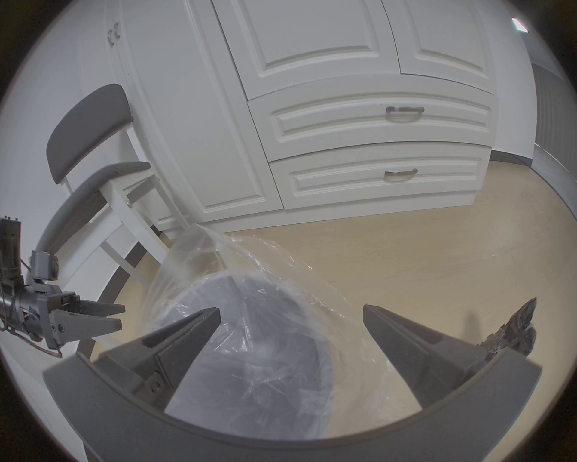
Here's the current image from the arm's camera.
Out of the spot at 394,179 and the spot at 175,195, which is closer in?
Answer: spot at 394,179
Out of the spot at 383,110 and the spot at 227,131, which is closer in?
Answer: spot at 383,110
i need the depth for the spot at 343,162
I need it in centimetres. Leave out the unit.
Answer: 41.5
